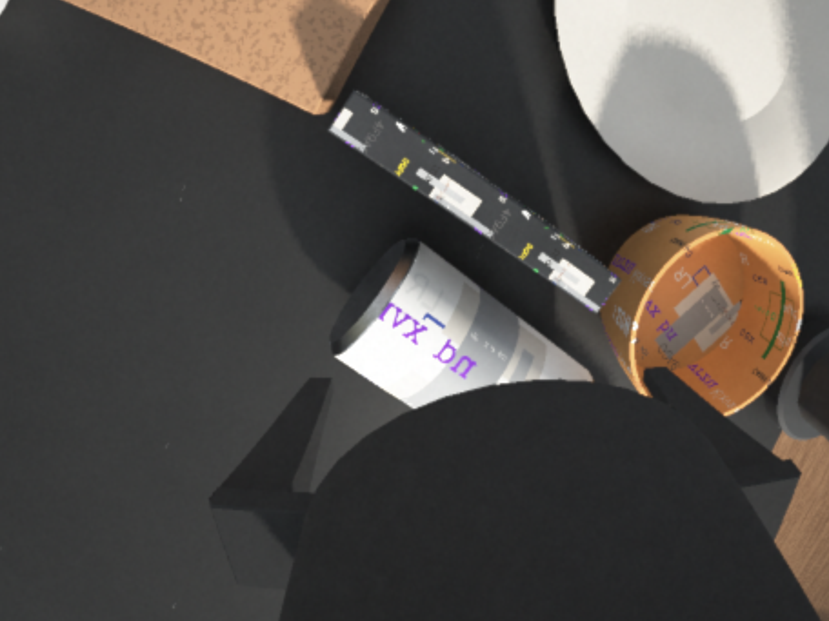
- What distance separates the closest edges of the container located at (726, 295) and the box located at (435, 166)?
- 1.2 inches
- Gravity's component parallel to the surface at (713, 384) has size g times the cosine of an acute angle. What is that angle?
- 5 deg
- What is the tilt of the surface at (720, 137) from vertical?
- 68 deg
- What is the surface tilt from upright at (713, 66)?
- 90 deg
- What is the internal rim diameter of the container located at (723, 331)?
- 4.0 inches
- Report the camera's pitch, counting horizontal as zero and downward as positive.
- 69 deg
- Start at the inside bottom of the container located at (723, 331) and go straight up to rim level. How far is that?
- 1.9 inches
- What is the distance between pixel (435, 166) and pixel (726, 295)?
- 8.3 inches
